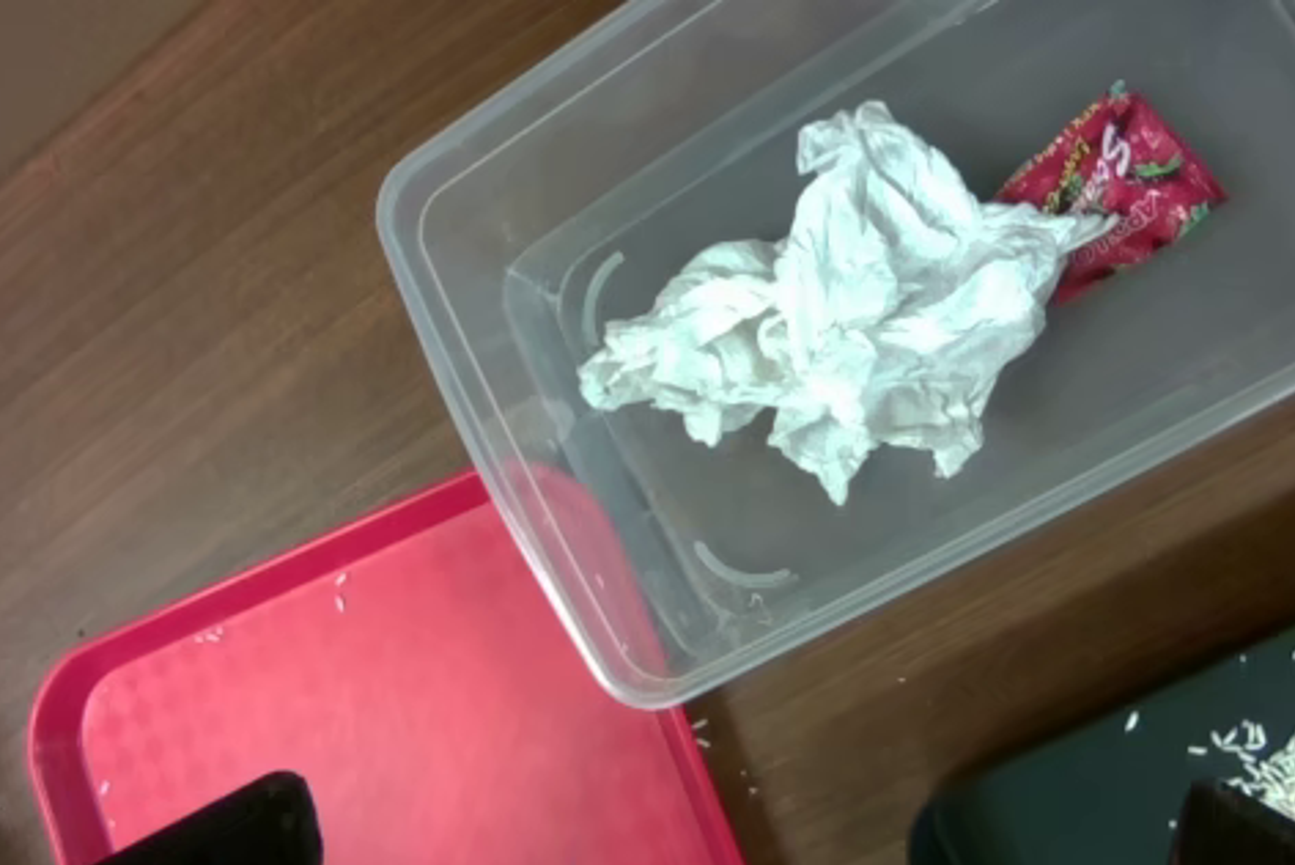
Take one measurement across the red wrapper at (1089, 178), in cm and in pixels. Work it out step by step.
Actual size: about 5.2 cm
Opposite edges: (1057, 138), (1150, 253)
Size in the image = sqrt((1150 - 1057)^2 + (253 - 138)^2) = 148 px
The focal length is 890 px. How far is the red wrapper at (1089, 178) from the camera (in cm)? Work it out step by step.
Depth = focal length * actual size / size in the image = 890 * 5.2 / 148 = 31.3 cm
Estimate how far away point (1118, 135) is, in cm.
30.7
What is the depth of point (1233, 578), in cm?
31.7
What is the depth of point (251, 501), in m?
0.40
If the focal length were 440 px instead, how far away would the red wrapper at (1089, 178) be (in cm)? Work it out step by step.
Depth = focal length * actual size / size in the image = 440 * 5.2 / 148 = 15.5 cm
